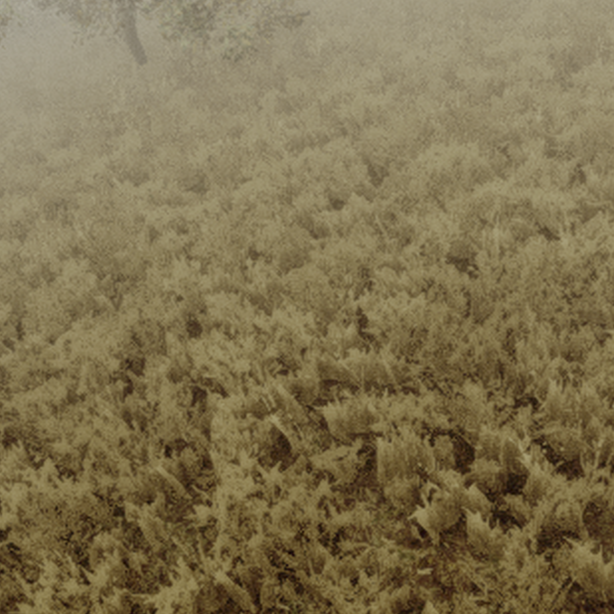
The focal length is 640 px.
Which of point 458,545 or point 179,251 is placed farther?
point 179,251

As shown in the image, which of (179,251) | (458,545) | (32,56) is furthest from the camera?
(32,56)

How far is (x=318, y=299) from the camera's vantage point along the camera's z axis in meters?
5.55

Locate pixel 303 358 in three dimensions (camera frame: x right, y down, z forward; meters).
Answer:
(-0.07, 0.39, 5.46)

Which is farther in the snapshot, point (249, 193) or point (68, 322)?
point (249, 193)

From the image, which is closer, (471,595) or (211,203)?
(471,595)

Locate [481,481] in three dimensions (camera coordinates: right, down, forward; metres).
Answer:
(0.97, 0.97, 4.22)

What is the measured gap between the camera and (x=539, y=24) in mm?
9022

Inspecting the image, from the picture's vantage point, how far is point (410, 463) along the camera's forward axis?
14.3ft

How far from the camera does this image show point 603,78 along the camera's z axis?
742 cm

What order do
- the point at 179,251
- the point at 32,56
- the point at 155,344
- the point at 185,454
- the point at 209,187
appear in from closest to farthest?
the point at 185,454, the point at 155,344, the point at 179,251, the point at 209,187, the point at 32,56

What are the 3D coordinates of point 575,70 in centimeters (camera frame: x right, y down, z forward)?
(337, -308, 853)

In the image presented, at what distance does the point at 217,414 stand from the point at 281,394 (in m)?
0.58

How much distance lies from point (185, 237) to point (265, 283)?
1.47 m

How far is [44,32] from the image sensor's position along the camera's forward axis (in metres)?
20.7

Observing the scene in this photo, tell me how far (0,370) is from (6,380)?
299 millimetres

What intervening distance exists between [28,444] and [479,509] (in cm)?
356

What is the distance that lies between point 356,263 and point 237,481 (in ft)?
7.58

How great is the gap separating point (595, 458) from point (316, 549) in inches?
68.4

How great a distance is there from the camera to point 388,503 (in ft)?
14.2

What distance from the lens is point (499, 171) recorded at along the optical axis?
689 centimetres

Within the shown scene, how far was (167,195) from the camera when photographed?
7.84 m

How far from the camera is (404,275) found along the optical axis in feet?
17.7
